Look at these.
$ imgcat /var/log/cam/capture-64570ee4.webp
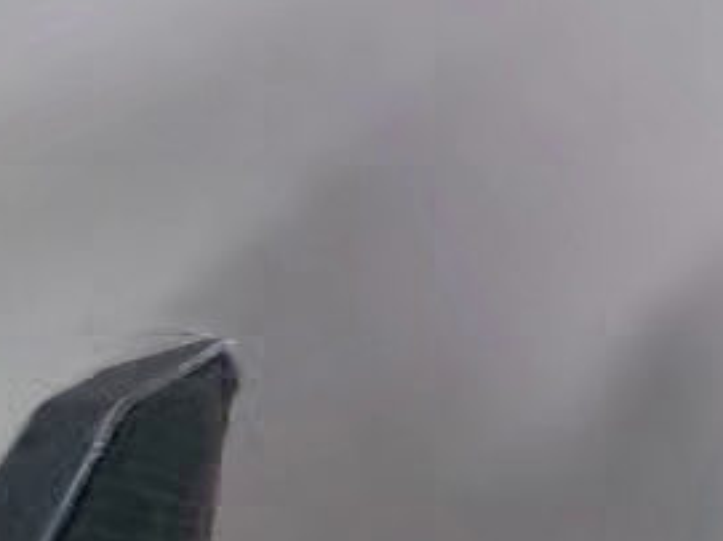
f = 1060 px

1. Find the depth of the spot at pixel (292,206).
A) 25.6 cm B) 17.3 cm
B
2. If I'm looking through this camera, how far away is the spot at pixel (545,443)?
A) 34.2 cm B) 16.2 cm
B
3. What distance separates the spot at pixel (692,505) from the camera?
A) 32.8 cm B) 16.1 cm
B
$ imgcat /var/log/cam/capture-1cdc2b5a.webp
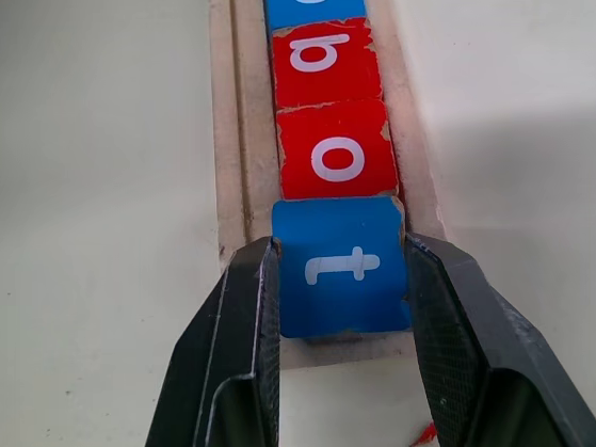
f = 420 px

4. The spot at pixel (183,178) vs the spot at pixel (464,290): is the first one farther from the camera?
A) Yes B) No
A
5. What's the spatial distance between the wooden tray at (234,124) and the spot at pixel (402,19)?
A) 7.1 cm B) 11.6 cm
A
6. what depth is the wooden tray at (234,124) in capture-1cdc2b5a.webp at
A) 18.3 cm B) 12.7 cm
B
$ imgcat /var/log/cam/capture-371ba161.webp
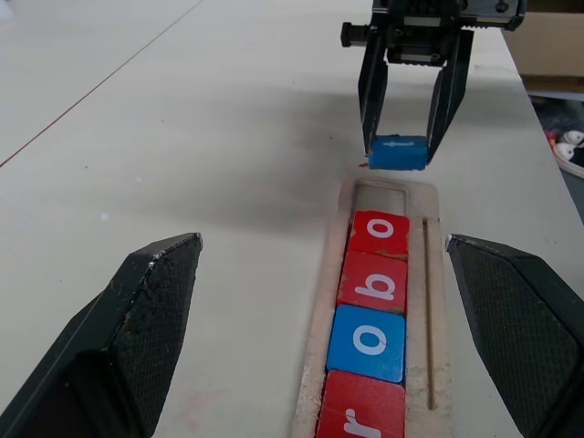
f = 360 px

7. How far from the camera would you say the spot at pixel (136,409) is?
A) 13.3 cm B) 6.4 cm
B
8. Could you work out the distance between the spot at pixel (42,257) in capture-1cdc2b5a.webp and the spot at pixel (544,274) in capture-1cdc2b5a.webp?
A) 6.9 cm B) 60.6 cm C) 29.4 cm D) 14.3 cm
D
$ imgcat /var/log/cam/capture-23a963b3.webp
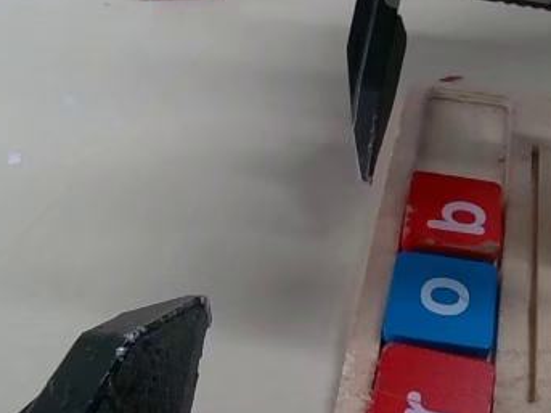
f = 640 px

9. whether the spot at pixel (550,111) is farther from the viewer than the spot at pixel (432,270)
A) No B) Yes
B
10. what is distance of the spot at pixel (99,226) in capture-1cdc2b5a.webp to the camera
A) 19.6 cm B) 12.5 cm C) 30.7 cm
B
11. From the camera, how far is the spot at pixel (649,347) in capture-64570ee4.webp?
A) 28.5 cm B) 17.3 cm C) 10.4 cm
B
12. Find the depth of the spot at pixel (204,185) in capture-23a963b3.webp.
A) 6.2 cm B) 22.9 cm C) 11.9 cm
B
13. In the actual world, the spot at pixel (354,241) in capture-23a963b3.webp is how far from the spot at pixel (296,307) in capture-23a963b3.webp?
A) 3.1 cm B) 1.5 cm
A
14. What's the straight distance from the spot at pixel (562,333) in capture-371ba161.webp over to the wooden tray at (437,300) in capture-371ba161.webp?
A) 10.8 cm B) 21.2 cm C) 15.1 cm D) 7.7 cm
A
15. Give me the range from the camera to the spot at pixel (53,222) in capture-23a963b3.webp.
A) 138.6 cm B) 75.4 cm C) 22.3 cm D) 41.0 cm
C
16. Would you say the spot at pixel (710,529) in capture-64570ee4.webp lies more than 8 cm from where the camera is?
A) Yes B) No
A
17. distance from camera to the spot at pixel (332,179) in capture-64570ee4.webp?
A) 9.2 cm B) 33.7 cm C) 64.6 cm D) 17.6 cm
D
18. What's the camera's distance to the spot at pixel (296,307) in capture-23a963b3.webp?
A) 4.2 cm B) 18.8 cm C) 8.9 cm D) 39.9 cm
B
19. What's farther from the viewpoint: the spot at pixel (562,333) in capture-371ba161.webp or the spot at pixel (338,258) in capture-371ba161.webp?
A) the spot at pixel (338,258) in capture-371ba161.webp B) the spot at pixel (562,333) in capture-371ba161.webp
A
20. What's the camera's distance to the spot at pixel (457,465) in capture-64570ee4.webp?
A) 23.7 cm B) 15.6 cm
B
